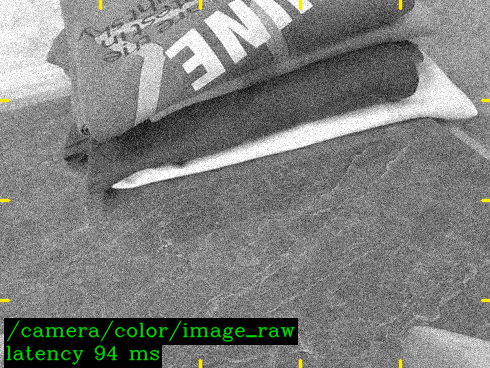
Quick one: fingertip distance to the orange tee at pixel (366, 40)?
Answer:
25.6 cm
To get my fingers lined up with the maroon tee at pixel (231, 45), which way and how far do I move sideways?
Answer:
right 0.3 cm
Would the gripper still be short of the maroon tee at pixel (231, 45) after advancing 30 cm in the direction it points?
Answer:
no
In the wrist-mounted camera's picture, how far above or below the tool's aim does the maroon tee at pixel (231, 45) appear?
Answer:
up 7.1 cm
